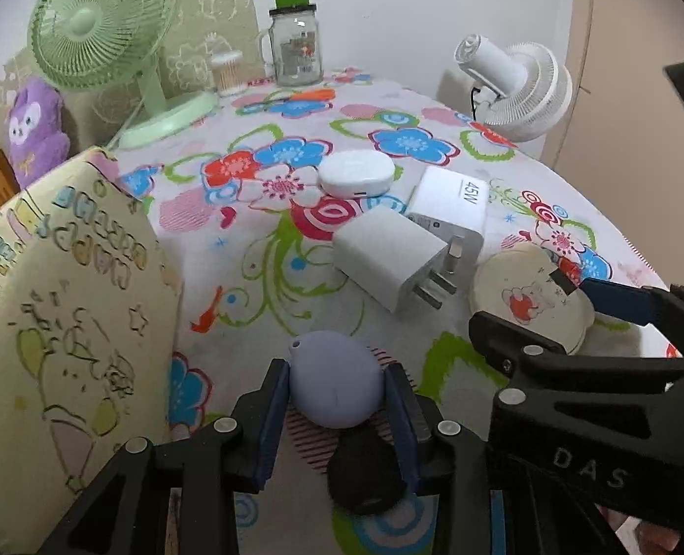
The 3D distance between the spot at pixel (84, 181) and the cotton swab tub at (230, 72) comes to 44.5 centimeters.
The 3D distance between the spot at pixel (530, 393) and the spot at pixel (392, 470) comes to 6.3 centimeters.
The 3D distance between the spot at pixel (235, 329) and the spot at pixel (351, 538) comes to 11.1 centimeters.
